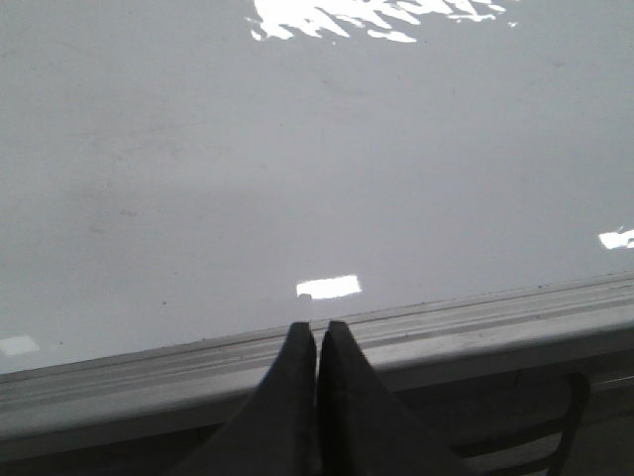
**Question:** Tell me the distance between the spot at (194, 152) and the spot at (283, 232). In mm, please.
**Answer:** 48

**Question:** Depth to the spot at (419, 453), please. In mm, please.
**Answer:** 66

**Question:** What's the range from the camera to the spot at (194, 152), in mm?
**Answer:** 193

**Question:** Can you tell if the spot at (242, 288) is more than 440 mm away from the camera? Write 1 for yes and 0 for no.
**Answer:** 0

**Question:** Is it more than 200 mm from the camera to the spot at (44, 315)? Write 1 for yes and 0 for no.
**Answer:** 0

